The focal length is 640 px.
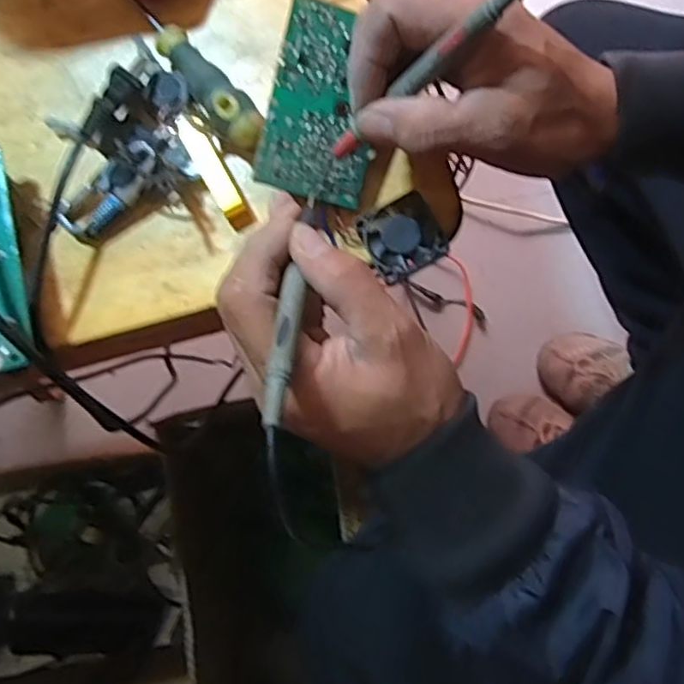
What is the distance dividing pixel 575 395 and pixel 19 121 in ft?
2.15

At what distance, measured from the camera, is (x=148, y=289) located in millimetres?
363

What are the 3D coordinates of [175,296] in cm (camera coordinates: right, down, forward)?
(-8.5, -2.9, 36.1)

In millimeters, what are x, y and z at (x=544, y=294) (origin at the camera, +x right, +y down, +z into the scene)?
(287, -72, 848)

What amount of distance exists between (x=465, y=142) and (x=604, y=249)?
15.99 inches

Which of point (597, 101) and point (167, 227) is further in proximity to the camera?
point (167, 227)

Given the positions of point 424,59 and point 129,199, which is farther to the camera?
point 129,199

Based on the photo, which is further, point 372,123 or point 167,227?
point 167,227

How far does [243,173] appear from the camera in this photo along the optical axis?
0.36 m

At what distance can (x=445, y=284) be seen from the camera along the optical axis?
878 mm

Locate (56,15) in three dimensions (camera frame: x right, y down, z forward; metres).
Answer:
(-0.163, -0.196, 0.387)

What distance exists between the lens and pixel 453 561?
295mm

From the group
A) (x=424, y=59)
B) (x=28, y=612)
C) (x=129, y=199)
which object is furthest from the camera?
(x=28, y=612)

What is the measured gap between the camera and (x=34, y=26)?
0.39m

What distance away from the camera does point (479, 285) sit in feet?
2.84

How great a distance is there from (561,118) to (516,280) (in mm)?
610

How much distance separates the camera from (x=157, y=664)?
83.8 cm

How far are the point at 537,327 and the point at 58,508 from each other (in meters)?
0.63

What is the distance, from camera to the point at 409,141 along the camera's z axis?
269 millimetres

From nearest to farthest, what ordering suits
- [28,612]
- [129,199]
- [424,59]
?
[424,59] < [129,199] < [28,612]

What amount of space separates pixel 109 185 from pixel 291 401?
0.17 meters

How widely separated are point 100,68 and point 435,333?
1.913ft

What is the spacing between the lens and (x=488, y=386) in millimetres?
854
